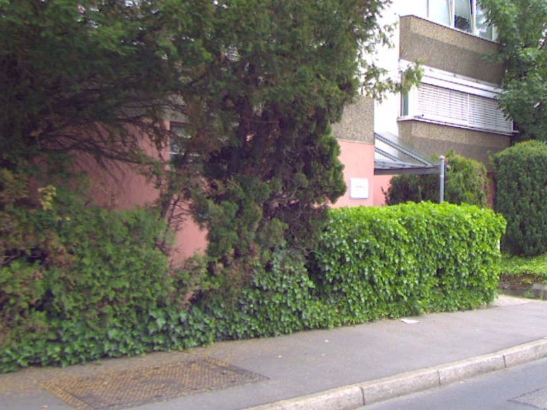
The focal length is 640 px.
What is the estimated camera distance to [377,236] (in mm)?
8451

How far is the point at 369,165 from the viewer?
15526 mm

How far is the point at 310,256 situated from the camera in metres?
8.43

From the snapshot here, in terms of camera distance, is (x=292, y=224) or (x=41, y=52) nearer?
(x=41, y=52)

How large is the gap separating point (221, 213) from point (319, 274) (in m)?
1.95

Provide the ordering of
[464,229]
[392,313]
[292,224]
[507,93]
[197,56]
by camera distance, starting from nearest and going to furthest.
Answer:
[197,56] < [292,224] < [392,313] < [464,229] < [507,93]

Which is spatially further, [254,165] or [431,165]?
[431,165]

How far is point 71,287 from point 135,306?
67 centimetres

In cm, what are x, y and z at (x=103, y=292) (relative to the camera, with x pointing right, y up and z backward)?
(-155, -76, -583)

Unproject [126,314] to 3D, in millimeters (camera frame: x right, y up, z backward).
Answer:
(-1414, -1015, -6159)

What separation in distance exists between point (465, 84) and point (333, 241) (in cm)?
1204

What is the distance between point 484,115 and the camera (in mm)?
19225

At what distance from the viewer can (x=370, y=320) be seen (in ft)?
27.3

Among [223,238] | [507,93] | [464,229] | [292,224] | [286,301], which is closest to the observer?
[223,238]

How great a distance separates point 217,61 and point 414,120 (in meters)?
12.9

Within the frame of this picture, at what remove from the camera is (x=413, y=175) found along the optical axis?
14992mm

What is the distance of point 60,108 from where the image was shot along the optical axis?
617 cm

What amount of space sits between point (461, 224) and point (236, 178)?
4333mm

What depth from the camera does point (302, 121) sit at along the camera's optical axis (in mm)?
6816

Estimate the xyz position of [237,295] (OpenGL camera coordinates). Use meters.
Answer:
(-0.39, -0.96, -7.05)

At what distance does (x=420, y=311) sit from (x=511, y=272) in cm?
416

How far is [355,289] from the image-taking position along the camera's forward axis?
828 centimetres

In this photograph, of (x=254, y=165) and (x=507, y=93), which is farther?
(x=507, y=93)
